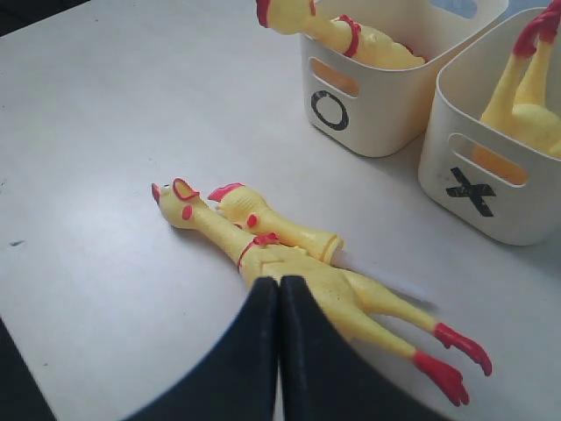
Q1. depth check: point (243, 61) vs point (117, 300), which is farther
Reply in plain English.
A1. Farther: point (243, 61)

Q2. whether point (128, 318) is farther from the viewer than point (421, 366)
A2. Yes.

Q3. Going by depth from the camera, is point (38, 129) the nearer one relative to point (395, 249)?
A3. No.

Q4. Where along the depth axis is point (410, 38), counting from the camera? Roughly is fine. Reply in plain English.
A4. Estimated at 669 millimetres.

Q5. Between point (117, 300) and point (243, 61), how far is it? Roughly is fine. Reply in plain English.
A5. Straight line: 434 millimetres.

